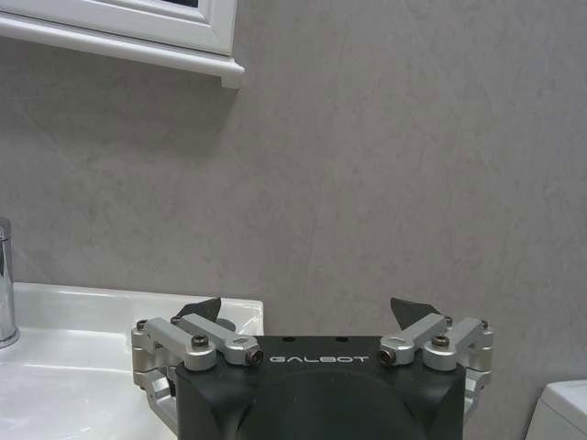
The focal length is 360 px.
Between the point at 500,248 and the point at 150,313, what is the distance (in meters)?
0.71

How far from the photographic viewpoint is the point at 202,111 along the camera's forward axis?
1.946 ft

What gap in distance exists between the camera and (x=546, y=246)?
2.549 feet

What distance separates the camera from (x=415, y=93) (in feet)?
2.15

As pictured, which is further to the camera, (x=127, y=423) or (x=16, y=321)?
(x=16, y=321)

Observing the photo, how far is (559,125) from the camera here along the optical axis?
723mm

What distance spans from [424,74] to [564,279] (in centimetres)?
57.0

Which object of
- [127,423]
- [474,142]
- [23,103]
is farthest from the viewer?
[474,142]

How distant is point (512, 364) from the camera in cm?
83.1

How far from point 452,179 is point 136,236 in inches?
23.79

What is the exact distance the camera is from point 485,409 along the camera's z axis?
84.8 cm

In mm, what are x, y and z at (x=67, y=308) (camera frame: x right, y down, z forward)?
(-372, 144, 599)

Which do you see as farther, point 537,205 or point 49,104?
point 537,205

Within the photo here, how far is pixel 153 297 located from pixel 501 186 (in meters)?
0.71

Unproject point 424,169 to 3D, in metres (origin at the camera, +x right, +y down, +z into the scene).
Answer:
(0.261, -0.104, 0.690)

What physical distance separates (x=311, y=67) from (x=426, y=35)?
0.22 metres

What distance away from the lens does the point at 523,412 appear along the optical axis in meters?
0.87

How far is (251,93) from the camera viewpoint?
0.60 m

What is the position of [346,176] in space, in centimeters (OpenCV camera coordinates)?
(10.6, -8.6, 66.4)

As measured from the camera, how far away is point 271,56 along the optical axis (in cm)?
59.3

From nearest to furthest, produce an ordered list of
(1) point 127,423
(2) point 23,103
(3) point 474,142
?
(1) point 127,423 → (2) point 23,103 → (3) point 474,142

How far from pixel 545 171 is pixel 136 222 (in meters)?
0.81

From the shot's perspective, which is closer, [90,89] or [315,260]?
[90,89]
